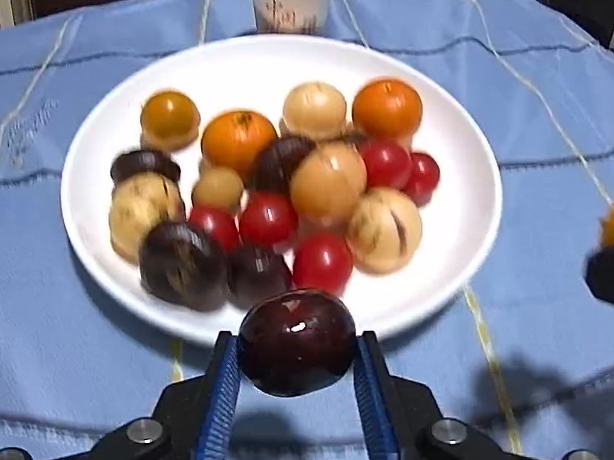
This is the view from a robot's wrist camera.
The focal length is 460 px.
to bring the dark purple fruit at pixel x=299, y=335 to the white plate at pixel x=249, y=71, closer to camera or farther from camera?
farther
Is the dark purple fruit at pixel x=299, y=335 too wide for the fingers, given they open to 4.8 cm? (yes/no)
no
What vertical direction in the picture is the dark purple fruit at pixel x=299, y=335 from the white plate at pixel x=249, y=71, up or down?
down
